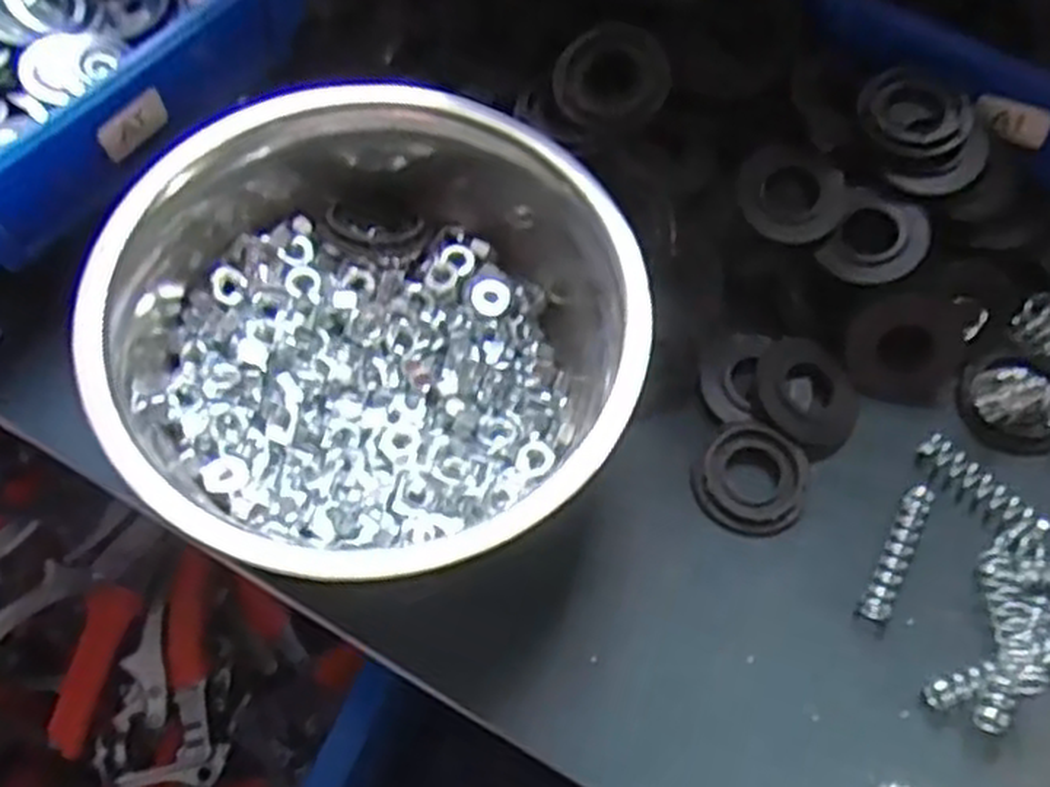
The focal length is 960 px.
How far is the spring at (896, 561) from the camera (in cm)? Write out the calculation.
Endpoints: (926, 482), (870, 621)
Actual size ~ 5.5 cm
Size in pixels = sqrt((926 - 870)**2 + (621 - 482)**2) = 150 px
Distance = focal length * actual size / size in pixels = 960 * 5.5 / 150 = 35.2 cm
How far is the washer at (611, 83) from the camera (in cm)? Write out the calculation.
Endpoints: (551, 76), (671, 76)
Actual size ~ 4.4 cm
Size in pixels = 671 - 551 = 120 px
Distance = focal length * actual size / size in pixels = 960 * 4.4 / 120 = 35.2 cm
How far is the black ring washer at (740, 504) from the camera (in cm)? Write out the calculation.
Endpoints: (691, 478), (807, 478)
Actual size ~ 4.4 cm
Size in pixels = 807 - 691 = 116 px
Distance = focal length * actual size / size in pixels = 960 * 4.4 / 116 = 36.4 cm
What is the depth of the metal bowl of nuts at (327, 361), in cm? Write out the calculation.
Endpoints: (70, 322), (655, 322)
Actual size ~ 21.0 cm
Size in pixels = 655 - 70 = 585 px
Distance = focal length * actual size / size in pixels = 960 * 21.0 / 585 = 34.5 cm
